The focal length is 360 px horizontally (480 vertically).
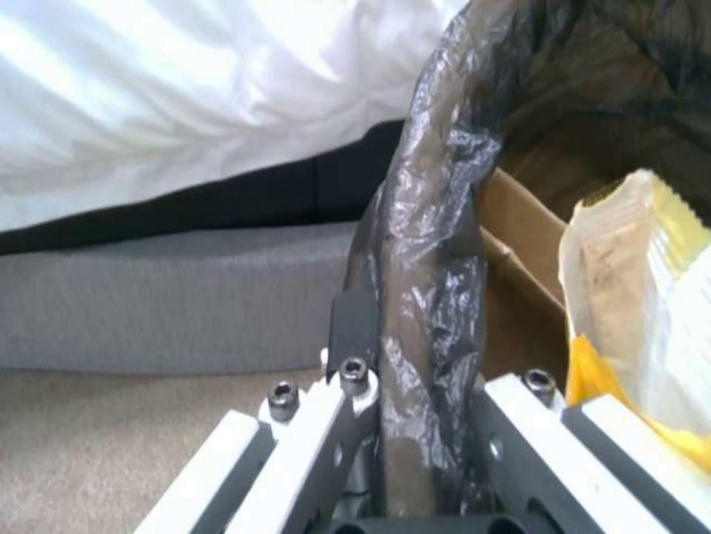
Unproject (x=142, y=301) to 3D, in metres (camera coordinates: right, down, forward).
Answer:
(-0.253, 0.028, 0.430)

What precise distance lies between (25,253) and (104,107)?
0.211 meters

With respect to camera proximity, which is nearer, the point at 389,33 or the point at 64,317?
the point at 389,33

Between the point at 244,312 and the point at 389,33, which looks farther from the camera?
the point at 244,312

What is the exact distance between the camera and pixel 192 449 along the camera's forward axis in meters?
0.450

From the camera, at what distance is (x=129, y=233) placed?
1.296ft

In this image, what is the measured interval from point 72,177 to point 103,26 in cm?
10.8

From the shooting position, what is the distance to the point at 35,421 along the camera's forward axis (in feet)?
1.422

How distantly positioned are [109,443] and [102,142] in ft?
0.953

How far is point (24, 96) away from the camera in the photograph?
0.248 meters

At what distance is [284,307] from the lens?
0.459 metres

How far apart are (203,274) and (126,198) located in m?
0.107

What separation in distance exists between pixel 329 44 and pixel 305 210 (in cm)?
17.2

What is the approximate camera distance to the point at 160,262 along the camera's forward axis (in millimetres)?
403

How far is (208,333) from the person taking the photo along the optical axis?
0.468m

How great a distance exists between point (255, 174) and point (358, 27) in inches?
6.70

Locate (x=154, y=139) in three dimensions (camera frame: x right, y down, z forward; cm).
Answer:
(-16.7, -8.1, 29.9)

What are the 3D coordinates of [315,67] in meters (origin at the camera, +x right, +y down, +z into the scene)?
(-0.033, -0.126, 0.301)

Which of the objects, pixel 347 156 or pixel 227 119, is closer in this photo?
pixel 227 119

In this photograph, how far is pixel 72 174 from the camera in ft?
0.978

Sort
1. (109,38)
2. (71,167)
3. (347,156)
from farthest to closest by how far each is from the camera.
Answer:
(347,156) → (71,167) → (109,38)

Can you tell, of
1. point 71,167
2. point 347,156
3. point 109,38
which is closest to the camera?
point 109,38

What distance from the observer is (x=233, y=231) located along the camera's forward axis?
1.393 feet
